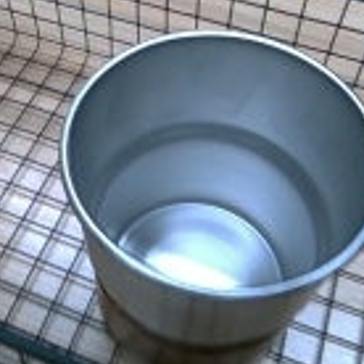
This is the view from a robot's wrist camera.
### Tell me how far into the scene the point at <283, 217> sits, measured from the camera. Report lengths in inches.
8 inches

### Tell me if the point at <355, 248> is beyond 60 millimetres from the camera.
yes

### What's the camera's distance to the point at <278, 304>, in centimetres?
13 centimetres

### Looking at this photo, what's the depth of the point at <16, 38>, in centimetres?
28 centimetres

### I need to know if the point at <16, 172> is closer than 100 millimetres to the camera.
no

